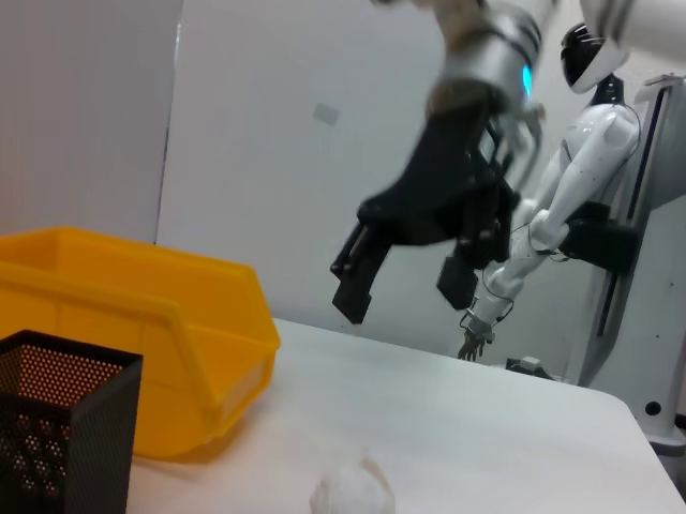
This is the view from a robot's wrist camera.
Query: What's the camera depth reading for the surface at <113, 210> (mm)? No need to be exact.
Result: About 746mm
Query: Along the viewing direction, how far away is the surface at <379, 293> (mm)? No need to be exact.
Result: About 848mm
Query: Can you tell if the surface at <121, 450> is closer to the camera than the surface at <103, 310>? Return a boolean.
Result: True
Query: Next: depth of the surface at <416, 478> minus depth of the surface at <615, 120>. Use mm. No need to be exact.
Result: About -1451mm
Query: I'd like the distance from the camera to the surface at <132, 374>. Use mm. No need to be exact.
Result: About 345mm
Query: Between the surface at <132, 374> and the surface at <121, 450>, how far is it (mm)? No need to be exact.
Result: About 44mm
